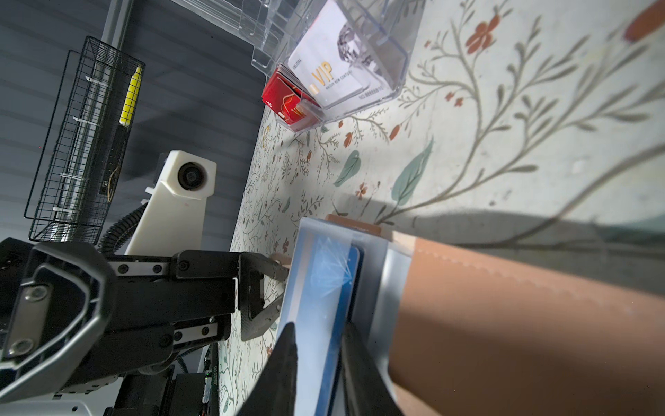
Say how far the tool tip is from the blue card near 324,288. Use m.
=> About 0.020 metres.
